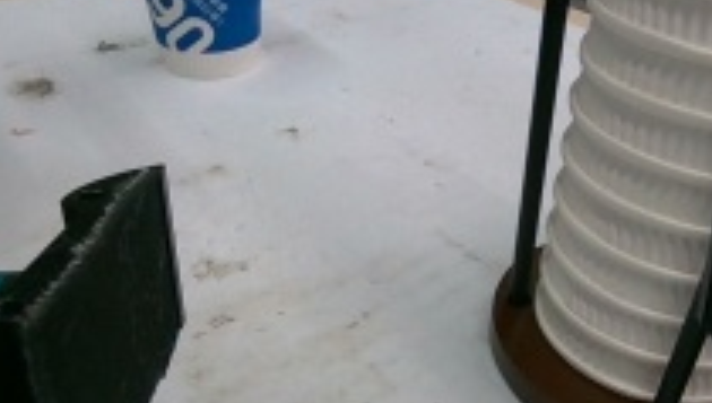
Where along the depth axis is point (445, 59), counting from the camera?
46.5 cm

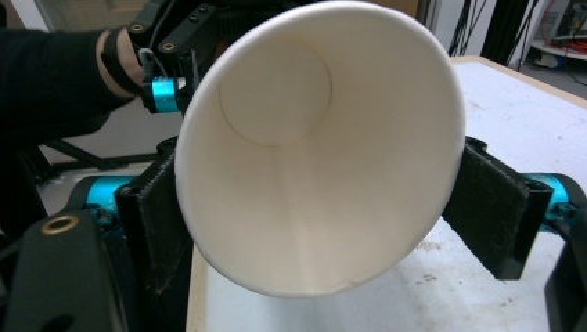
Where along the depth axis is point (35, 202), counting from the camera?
41.9 cm

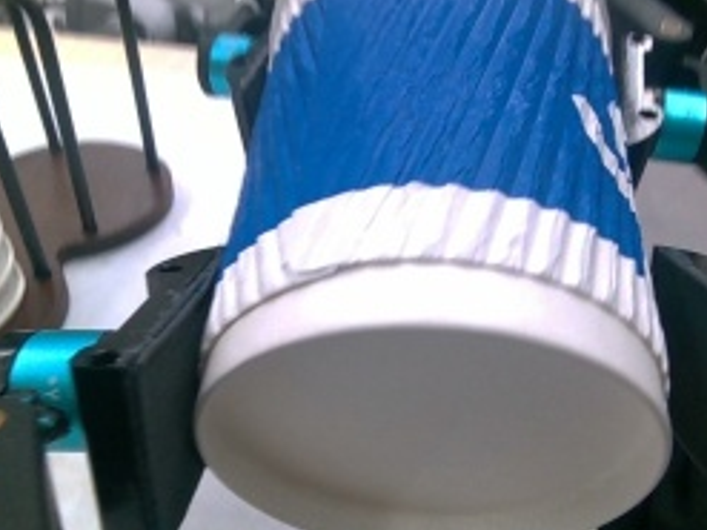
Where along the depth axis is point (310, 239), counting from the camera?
7.0 cm

